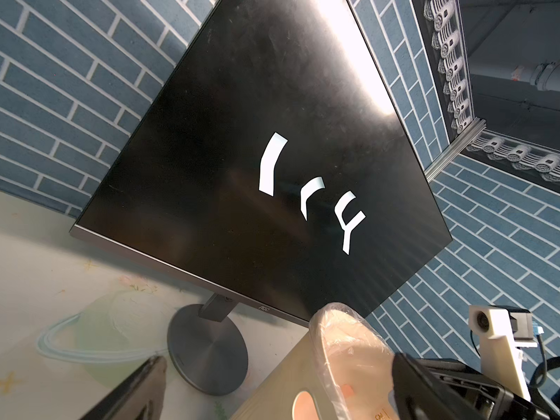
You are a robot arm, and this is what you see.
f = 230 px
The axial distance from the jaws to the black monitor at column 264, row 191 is 0.234 m.
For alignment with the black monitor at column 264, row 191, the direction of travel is left.
